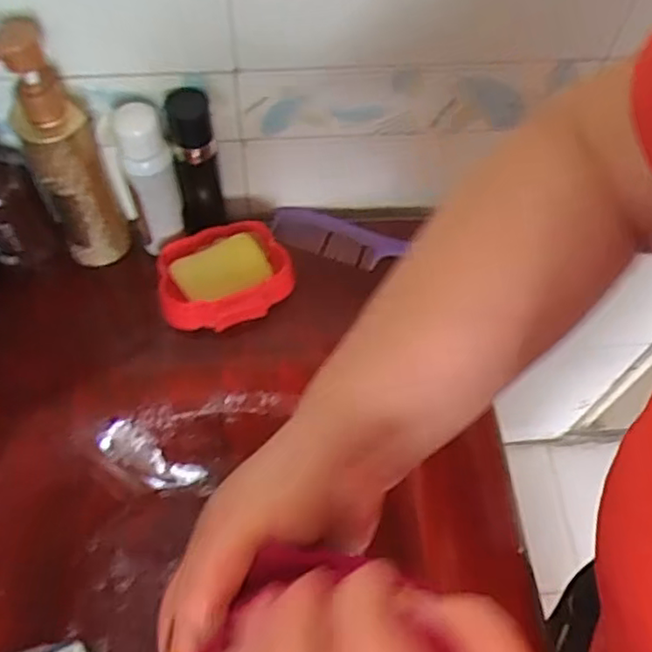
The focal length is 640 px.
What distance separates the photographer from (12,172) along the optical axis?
1.702 ft

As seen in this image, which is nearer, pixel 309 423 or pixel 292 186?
pixel 309 423

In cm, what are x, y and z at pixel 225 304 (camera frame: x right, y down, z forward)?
(-8.8, -1.9, 56.4)

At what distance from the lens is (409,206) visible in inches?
26.02

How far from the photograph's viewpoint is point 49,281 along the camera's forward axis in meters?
0.579

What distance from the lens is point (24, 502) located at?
1.671 ft

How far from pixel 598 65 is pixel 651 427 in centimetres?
38.9

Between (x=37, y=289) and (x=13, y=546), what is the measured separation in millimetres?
216

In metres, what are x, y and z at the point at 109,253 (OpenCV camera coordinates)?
(-0.201, -0.067, 0.596)

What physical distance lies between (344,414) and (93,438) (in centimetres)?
32.5

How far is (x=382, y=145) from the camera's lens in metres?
0.580

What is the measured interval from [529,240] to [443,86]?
270 mm

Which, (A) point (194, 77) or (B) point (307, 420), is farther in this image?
(A) point (194, 77)

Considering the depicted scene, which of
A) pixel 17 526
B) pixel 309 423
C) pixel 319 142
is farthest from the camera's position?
pixel 319 142

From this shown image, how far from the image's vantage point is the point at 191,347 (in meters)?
0.581

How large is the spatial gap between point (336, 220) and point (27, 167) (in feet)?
0.930

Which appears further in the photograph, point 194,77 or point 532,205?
point 194,77

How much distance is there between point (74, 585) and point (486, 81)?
1.729ft

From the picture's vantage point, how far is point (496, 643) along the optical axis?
8.78 inches

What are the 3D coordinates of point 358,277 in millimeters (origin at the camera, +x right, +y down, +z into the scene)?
(31, -46, 605)

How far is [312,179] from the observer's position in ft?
2.003

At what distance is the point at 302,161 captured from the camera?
589 mm

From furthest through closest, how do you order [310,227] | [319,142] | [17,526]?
[310,227]
[319,142]
[17,526]
